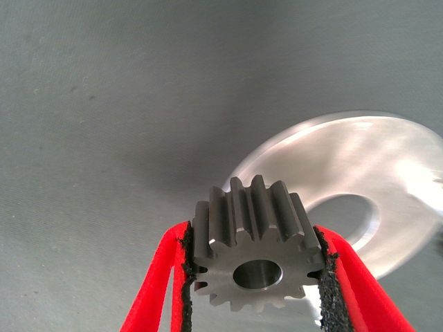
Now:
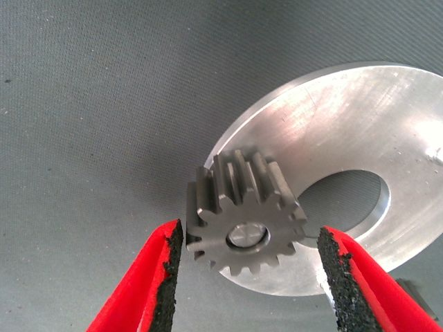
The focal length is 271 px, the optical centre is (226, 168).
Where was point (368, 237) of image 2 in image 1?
hidden
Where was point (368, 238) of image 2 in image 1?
hidden
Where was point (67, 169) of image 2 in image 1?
[114, 173]
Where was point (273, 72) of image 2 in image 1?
[297, 114]
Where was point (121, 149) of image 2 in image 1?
[164, 161]
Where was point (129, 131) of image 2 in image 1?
[174, 147]
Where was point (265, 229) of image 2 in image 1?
moved
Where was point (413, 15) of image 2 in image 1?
[406, 85]
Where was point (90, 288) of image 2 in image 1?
[105, 280]
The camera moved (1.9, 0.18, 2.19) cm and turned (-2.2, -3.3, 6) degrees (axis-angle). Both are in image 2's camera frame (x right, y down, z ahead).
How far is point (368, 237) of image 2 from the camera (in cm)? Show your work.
In image 1: hidden, so can't triangulate
Depth ≈ 14.4 cm
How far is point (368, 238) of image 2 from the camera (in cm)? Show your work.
In image 1: hidden, so can't triangulate
Depth ≈ 14.4 cm
